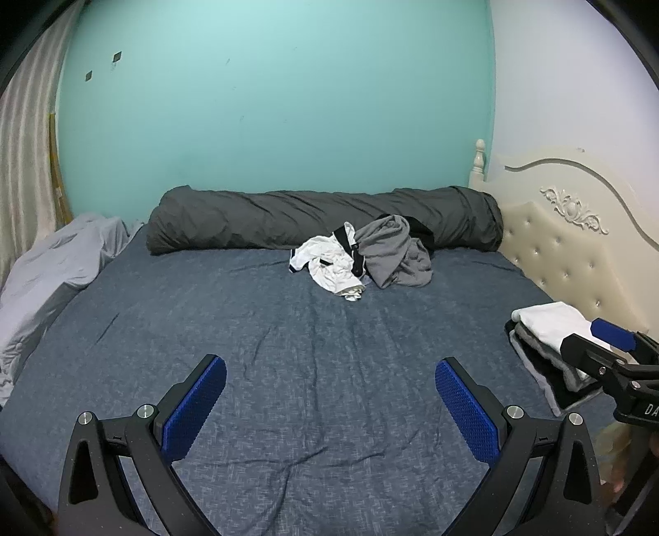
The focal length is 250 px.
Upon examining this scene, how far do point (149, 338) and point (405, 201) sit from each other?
1194 millimetres

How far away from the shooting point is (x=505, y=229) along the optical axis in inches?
40.16

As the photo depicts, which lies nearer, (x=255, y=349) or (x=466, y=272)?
(x=255, y=349)

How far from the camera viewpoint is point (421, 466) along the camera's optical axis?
36.9 cm

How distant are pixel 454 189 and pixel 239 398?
1311 mm

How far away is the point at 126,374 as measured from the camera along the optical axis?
0.465 m

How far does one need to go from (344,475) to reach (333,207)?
102.1cm

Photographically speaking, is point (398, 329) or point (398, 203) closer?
point (398, 329)

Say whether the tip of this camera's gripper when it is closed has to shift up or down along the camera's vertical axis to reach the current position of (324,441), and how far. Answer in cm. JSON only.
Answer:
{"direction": "down", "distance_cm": 27.8}

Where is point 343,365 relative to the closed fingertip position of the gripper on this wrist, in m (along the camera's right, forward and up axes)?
(0.031, 0.464, -0.167)

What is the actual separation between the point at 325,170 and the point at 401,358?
0.998 metres

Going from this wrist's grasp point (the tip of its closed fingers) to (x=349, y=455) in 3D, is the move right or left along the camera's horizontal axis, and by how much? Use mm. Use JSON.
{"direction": "right", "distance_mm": 36}

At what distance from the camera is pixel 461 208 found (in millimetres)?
1067

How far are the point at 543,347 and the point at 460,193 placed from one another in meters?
0.900

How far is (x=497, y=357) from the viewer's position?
0.591 metres

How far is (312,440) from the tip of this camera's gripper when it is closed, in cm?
40.3

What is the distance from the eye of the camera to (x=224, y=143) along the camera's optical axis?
108.2 centimetres

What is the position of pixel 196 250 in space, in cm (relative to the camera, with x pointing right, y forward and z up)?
(-59.7, 101.6, 14.0)

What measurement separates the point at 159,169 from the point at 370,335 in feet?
4.523

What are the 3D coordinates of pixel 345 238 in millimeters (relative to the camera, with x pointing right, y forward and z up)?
(60, 1003, 170)

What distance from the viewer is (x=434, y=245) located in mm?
1099

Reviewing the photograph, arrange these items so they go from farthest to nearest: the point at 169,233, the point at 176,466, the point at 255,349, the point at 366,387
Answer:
the point at 169,233 → the point at 255,349 → the point at 366,387 → the point at 176,466

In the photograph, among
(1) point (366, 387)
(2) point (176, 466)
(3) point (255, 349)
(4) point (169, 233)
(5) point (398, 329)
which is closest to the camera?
(2) point (176, 466)

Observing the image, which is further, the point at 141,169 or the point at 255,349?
the point at 141,169

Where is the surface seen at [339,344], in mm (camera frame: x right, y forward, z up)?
(23, 654, -164)

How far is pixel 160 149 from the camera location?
1.027 metres

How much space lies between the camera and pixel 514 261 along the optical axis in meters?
0.982
